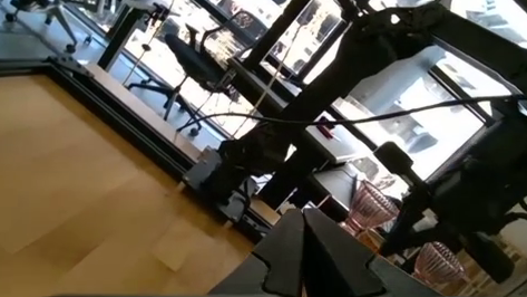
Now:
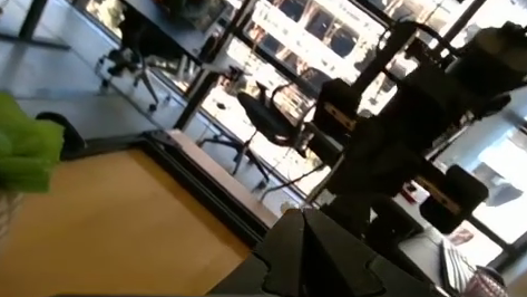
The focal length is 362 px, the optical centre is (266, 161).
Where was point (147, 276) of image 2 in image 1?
[56, 193]
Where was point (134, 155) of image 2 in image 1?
[38, 81]
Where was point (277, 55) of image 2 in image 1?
out of view
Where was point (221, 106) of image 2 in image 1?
[146, 47]
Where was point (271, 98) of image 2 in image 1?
[201, 43]
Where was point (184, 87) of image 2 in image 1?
[105, 27]
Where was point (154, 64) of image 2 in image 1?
out of view
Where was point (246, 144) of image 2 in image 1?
[176, 90]
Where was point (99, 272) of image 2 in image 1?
[1, 188]
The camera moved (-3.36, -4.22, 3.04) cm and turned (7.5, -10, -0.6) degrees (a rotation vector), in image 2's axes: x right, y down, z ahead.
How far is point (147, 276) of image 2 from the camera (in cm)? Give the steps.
In image 1: (56, 193)
Lens distortion: small
With the camera's turn undone = (56, 193) rotated by (-7.5, 10, 0.6) degrees = (130, 235)
Parallax in y = 235 − 276 = -41 px
Pixels from centre = 235 − 161 = 74 px
Depth = (focal length × move down − pixels from centre × move ahead) ÷ parallax = (362 × (-4.22) − 74 × 3.04) ÷ (-41) = (-1527.64 − 224.96) ÷ (-41) = -1752.6 ÷ (-41) = 42.7 cm
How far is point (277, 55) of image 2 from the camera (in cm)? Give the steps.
In image 1: out of view, so can't triangulate
Estimated depth ≈ 339.0 cm
